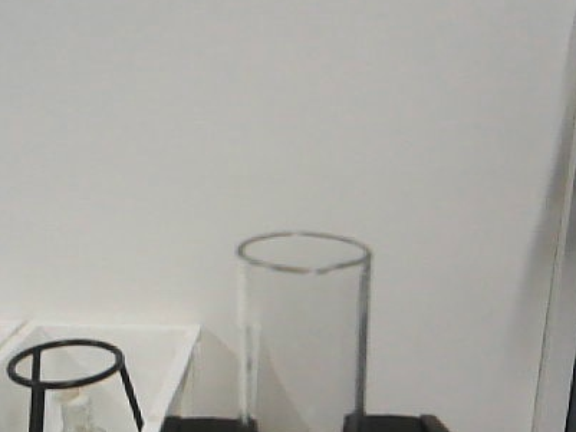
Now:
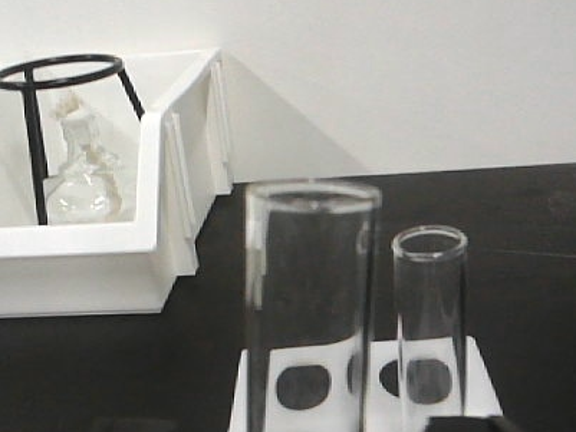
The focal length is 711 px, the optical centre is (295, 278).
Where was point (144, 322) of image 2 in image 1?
out of view
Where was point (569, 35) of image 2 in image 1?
[490, 345]
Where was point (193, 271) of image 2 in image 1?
out of view
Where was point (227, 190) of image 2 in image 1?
out of view
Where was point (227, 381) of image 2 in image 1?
out of view
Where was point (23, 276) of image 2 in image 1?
out of view
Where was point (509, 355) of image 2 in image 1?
out of view
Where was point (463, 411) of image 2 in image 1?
out of view
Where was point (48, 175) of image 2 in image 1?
out of view
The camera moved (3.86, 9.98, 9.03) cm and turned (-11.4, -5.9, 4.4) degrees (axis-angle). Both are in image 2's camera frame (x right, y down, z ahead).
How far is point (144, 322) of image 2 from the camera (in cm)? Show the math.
In image 1: out of view, so can't triangulate
Depth ≈ 41.6 cm
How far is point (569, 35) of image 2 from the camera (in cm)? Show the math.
In image 1: (490, 345)
Lens distortion: small
With the camera's turn undone = (490, 345) rotated by (11.4, 5.9, -4.4) degrees = (571, 184)
Shift in y = 184 - 35 = 149 px
Pixels from centre = 184 - 278 = -94 px
Depth = (focal length * move down - pixels from centre * move ahead) / shift = (711 * 9.98 - (-94) * 9.03) / 149 = (7095.78 - (-848.82)) / 149 = 7944.6 / 149 = 53.3 cm
